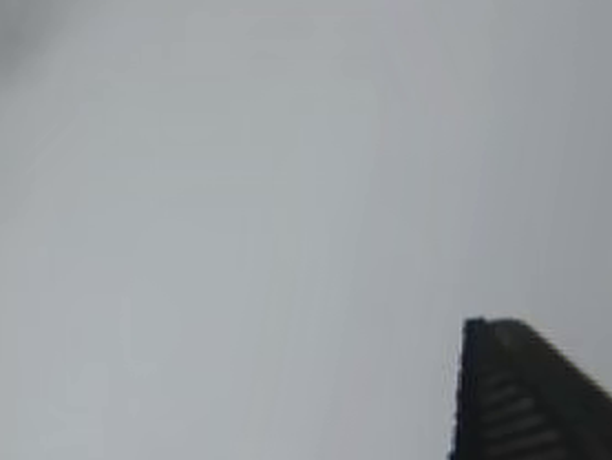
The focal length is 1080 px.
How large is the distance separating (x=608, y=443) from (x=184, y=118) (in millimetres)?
394

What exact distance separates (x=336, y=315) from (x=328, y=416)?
4.1 cm

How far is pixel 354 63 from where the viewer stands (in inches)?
18.94

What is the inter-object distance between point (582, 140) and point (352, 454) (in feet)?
0.54

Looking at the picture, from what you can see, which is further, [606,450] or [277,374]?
[277,374]

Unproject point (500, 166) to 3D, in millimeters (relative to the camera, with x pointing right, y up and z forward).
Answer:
(82, 27, 464)

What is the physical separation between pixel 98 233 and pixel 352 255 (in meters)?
0.11

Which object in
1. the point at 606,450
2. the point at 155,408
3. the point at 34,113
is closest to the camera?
the point at 606,450

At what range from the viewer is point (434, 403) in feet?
1.43

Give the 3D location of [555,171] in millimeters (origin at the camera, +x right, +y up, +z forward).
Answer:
(104, 25, 463)

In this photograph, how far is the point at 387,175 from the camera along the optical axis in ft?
1.52

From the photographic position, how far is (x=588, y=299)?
0.45 metres

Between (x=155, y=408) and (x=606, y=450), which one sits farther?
(x=155, y=408)

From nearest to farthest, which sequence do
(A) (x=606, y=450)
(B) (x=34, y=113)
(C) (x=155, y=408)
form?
(A) (x=606, y=450)
(C) (x=155, y=408)
(B) (x=34, y=113)

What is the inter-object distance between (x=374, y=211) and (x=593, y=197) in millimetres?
90

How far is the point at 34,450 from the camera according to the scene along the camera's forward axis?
43.2 centimetres

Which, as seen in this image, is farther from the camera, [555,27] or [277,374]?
[555,27]

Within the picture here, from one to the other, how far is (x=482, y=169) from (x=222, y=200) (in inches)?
4.38

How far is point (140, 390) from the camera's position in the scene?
1.438 ft

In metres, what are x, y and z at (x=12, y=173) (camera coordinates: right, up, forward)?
(-0.129, 0.025, 0.468)

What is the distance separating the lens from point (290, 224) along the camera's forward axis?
45.8cm

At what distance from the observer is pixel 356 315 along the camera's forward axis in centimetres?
44.6

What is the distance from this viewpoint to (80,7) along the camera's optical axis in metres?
0.49
